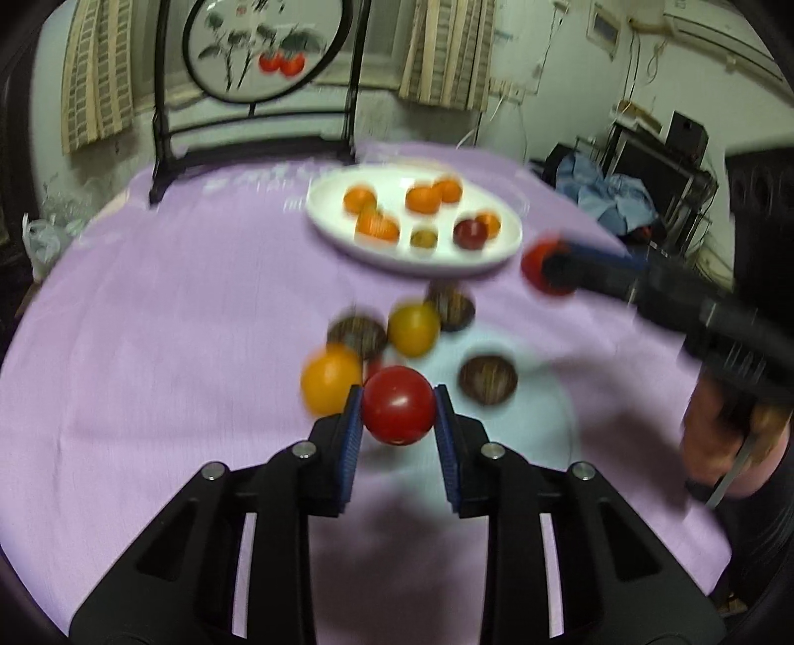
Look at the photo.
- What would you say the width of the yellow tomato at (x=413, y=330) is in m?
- About 0.035 meters
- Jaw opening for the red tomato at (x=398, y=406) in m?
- About 0.027 meters
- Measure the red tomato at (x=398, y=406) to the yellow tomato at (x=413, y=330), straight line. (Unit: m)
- About 0.096 meters
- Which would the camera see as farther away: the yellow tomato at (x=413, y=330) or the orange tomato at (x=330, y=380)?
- The yellow tomato
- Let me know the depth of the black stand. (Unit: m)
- About 0.323 meters
